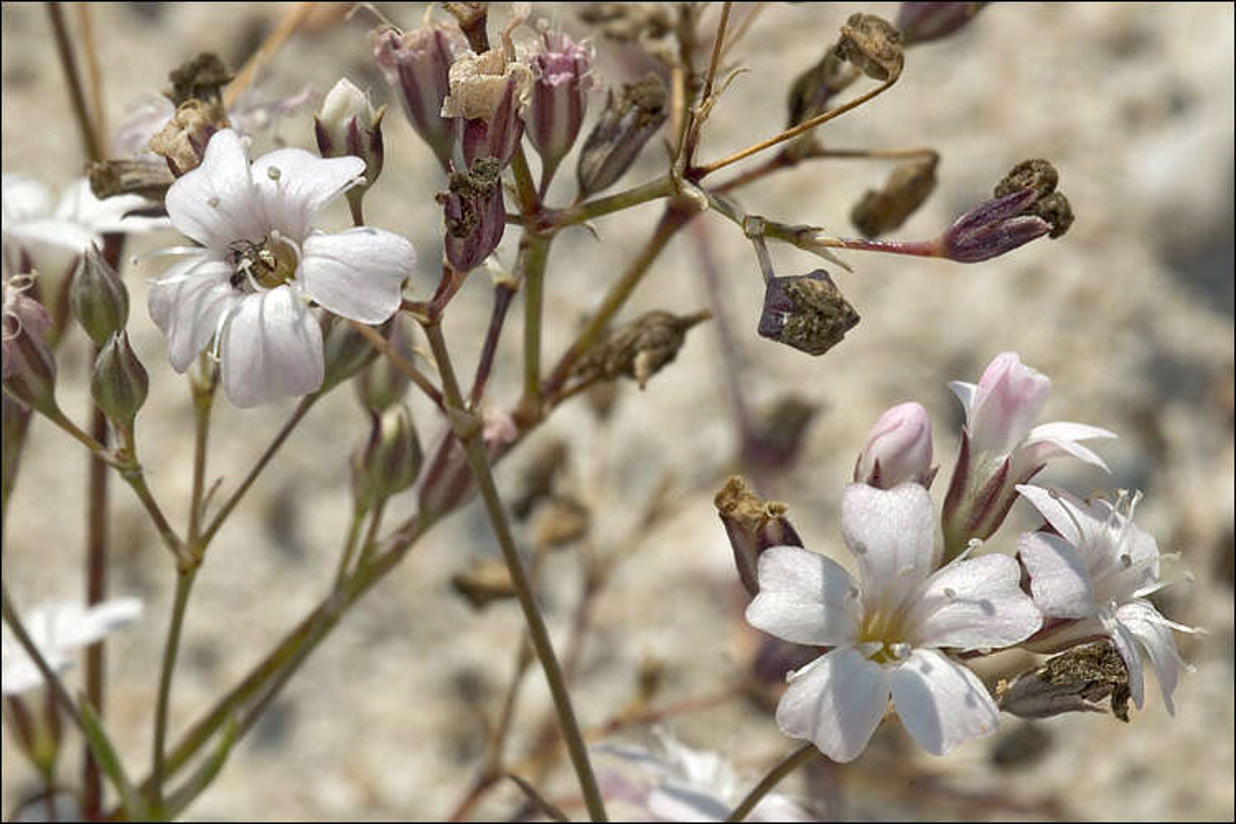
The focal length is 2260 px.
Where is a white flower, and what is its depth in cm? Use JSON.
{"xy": [889, 628], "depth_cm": 12.2}
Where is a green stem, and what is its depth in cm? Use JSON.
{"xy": [167, 684], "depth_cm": 13.5}
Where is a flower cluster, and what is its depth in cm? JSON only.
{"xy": [961, 584], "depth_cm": 11.9}
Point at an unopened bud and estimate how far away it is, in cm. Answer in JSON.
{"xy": [557, 96], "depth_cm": 12.4}
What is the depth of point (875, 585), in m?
0.120
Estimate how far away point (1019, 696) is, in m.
0.121
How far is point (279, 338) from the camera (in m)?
0.113
